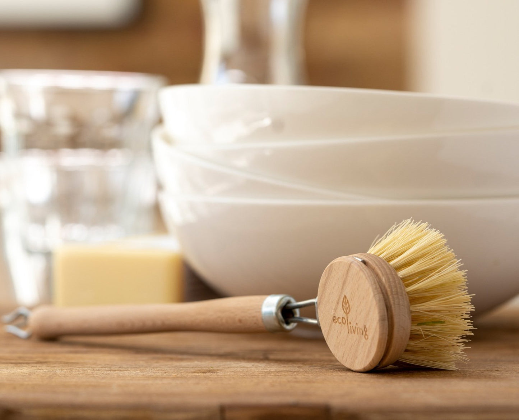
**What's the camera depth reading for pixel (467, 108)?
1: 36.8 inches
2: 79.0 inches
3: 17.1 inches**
3

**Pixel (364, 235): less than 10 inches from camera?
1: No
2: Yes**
1

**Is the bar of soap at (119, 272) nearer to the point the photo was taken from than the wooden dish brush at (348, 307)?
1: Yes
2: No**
2

